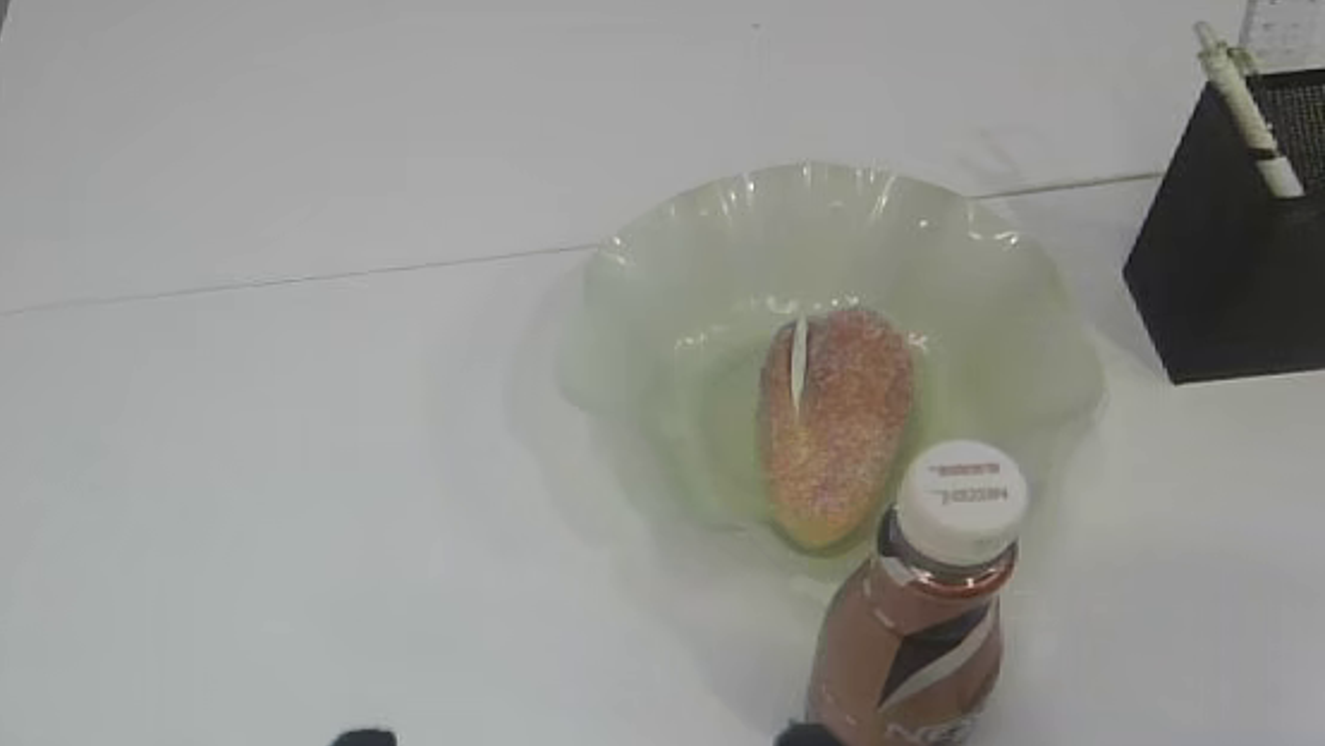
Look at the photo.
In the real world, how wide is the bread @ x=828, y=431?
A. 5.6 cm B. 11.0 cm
A.
